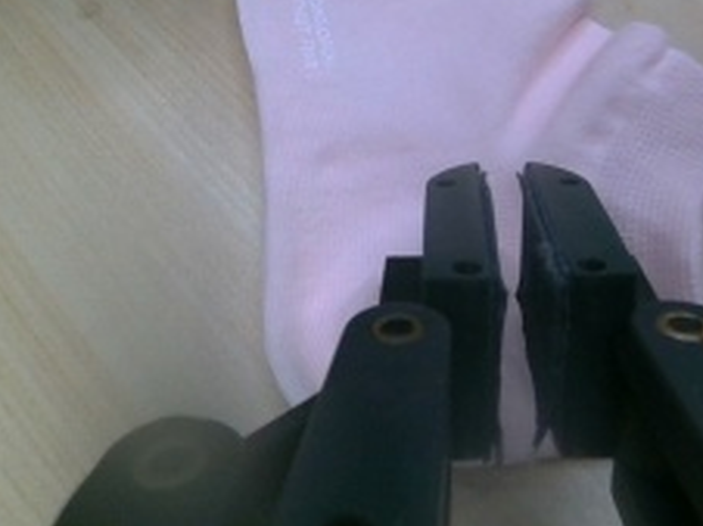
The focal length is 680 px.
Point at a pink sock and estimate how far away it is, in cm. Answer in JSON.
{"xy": [437, 63], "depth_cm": 13.1}
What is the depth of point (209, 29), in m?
0.16
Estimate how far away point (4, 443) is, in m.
0.11
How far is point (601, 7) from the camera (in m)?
0.16
